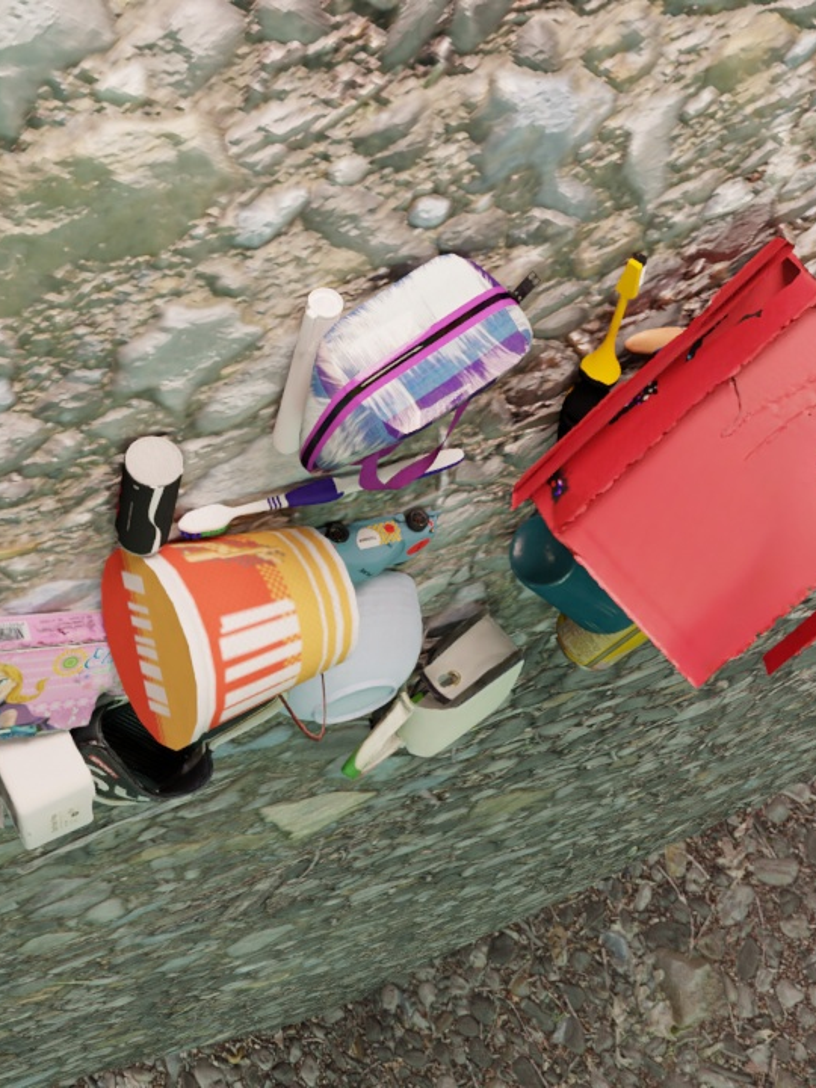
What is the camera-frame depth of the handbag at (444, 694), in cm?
118.3
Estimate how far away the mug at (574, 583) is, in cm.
105.8
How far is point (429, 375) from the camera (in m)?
0.71
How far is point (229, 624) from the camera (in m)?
0.80
